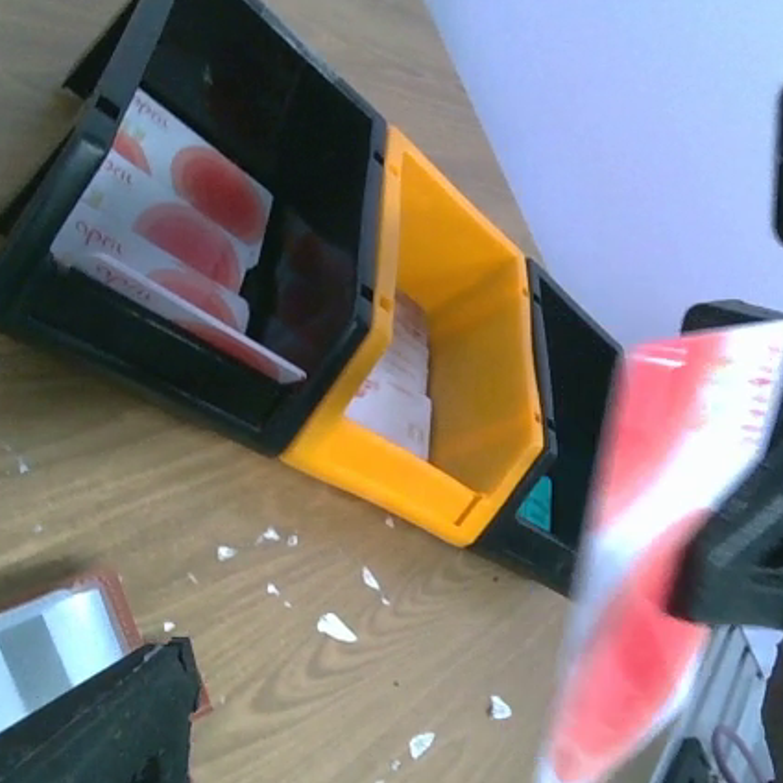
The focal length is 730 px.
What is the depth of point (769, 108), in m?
0.602
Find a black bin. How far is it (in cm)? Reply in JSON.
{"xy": [192, 39], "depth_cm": 32.7}
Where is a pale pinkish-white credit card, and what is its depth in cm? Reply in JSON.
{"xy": [693, 399], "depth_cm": 11.8}
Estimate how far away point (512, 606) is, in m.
0.436
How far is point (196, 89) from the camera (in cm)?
34.7
